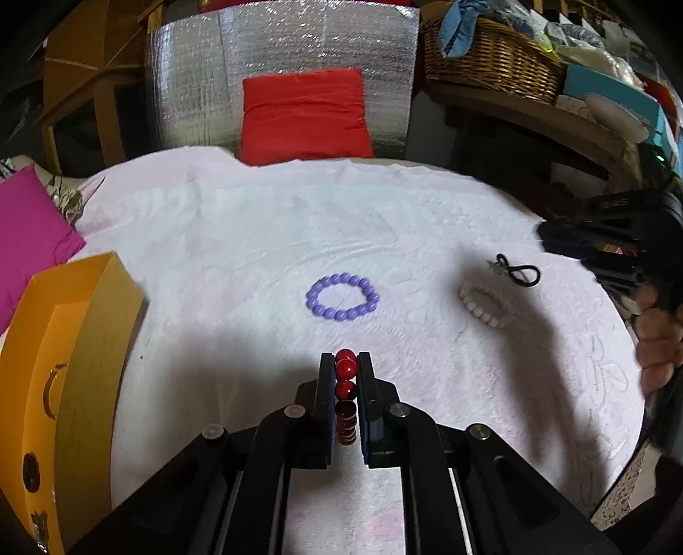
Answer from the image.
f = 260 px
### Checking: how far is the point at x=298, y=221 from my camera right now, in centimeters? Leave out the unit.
33.5

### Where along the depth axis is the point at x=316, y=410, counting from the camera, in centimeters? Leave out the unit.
7.6

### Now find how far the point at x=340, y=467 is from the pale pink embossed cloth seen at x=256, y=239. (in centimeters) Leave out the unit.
26.0

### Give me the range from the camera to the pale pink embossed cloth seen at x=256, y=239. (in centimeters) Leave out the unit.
30.2

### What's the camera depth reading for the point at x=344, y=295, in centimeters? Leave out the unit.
23.7

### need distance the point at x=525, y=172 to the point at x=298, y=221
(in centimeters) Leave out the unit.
83.3

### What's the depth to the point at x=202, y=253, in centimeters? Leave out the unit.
28.4

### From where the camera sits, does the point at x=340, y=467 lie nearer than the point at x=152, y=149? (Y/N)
Y

